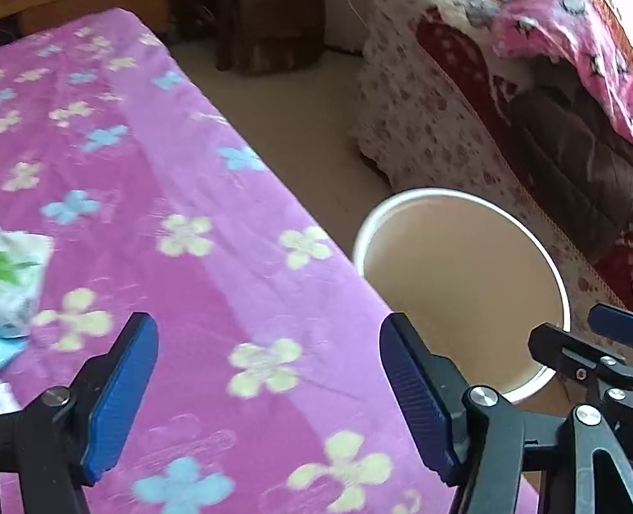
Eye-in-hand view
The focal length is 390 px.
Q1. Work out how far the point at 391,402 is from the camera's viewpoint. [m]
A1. 0.205 m

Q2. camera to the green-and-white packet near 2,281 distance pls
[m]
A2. 0.178 m

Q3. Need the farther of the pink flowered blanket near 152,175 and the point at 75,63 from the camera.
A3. The point at 75,63

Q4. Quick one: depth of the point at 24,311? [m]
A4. 0.178 m

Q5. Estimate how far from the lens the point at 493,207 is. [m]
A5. 0.451 m

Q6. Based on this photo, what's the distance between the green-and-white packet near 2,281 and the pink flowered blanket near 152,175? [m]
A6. 0.144 m

